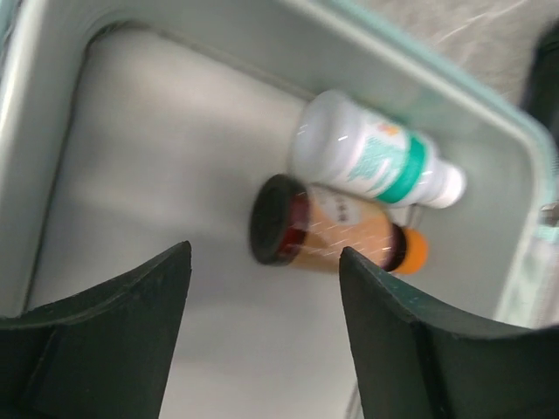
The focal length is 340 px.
> camera-to-spot at pixel [340, 53] minus camera-to-spot at pixel [80, 406]? [millimetres]
47 mm
> Give the depth of the amber bottle at [336, 238] relative to the camera. [millimetres]
159 mm
> Estimate the distance between the camera and the white bottle at [367, 157]. [millimetres]
157 mm
> Tell me how far into the scene the spot at pixel [403, 71] sits, measured from the camera. [millimetres]
117 mm
